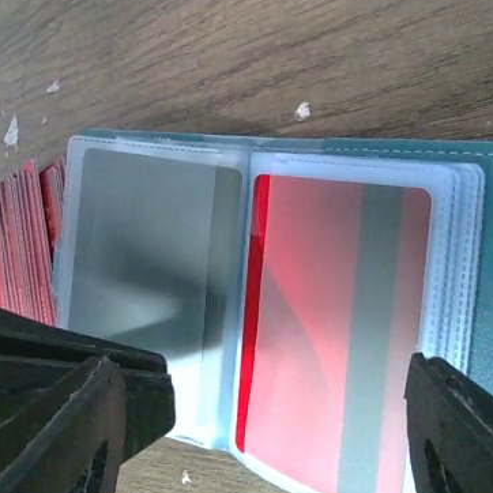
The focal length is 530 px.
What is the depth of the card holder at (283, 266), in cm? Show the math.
True size ≈ 10.0 cm
Edges: (291, 490), (302, 140)
Size in pixels = √((302 - 291)² + (490 - 140)²) = 350 px
Depth = focal length · true size / size in pixels = 530 · 10.0 / 350 = 15.1 cm
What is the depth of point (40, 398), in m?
0.075
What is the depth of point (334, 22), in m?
0.159
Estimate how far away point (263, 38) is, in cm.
17.5
